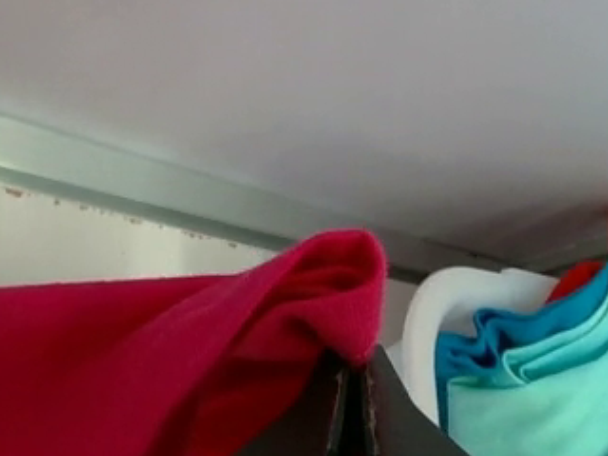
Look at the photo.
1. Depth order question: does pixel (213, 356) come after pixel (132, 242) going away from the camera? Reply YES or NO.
NO
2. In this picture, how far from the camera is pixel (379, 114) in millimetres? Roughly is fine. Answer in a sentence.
That's 307 mm.
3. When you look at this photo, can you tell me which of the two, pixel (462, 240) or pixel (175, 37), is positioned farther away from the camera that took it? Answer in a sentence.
Pixel (462, 240) sits farther back.
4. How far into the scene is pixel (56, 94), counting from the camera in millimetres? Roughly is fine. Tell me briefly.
290 mm from the camera.
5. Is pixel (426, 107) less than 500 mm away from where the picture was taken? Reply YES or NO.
YES
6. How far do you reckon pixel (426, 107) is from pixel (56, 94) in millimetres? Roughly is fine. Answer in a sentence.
I'd say 142 mm.
